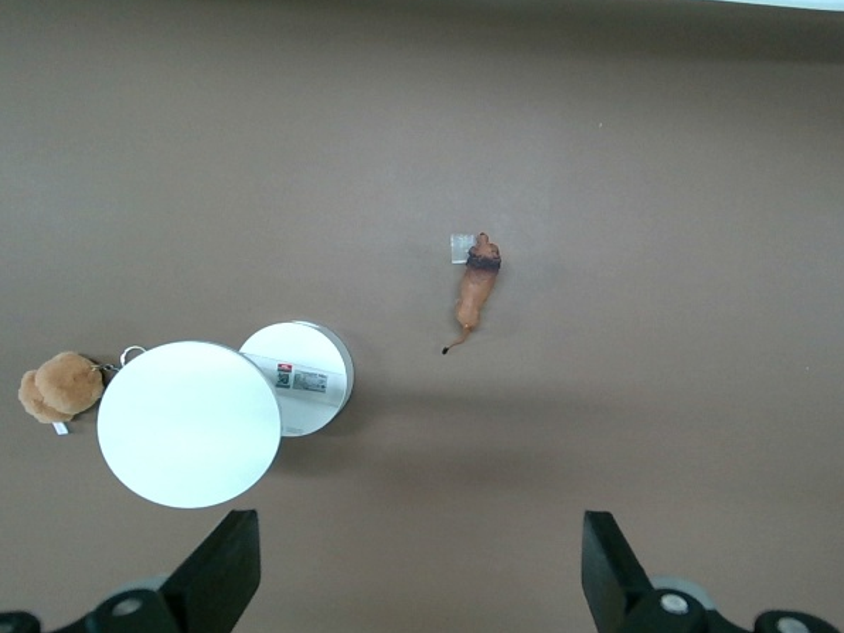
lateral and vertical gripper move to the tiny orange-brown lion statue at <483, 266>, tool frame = right by 1 inch / up by 3 inches
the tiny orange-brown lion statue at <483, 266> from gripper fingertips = 15 inches
